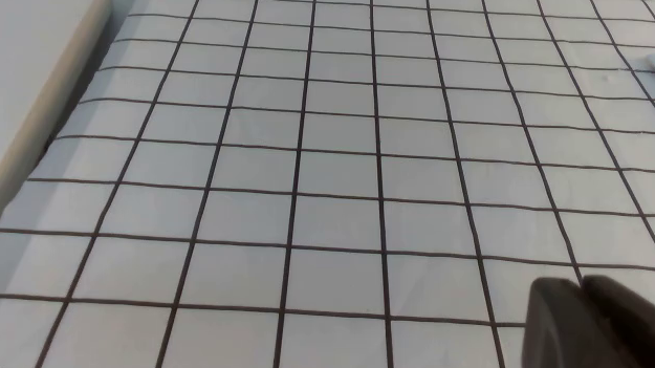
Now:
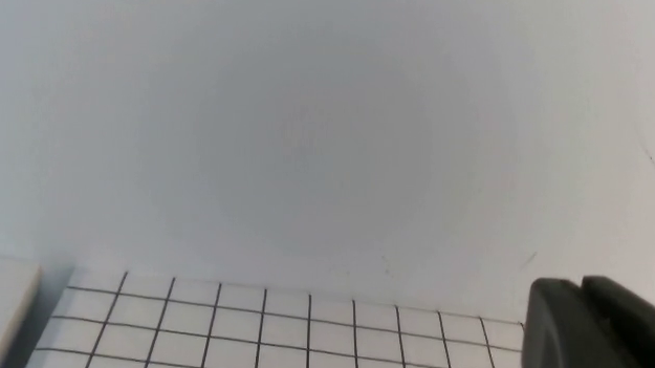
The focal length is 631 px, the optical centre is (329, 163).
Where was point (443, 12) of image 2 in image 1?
out of view
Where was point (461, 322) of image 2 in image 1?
[619, 3]
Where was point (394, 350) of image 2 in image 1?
[540, 31]
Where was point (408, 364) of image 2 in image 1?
[559, 41]
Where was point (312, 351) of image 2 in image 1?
[439, 35]
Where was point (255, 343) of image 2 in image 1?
[367, 32]
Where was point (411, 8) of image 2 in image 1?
out of view
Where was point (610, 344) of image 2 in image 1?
on the gripper
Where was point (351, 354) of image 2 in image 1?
[487, 36]
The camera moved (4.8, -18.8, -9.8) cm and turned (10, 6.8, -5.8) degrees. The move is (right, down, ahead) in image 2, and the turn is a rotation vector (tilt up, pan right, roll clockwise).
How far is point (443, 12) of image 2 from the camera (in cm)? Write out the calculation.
Match in image 1: out of view, so can't triangulate
Estimated depth ≈ 53.7 cm
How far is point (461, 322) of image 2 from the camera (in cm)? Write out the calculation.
Match in image 1: (619, 3)
Lens distortion: small
Without the rotation = (619, 3) rotated by (-10, -6.8, 5.8) degrees = (535, 145)
Disparity in y = 145 − 322 = -177 px
Pixels from centre = 145 − 163 = -18 px
Depth = (focal length × move down − pixels from centre × move ahead) / disparity = (631 × (-18.8) − (-18) × (-9.8)) / (-177) = (-11862.8 − 176.4) / (-177) = -12039.2 / (-177) = 68.0 cm
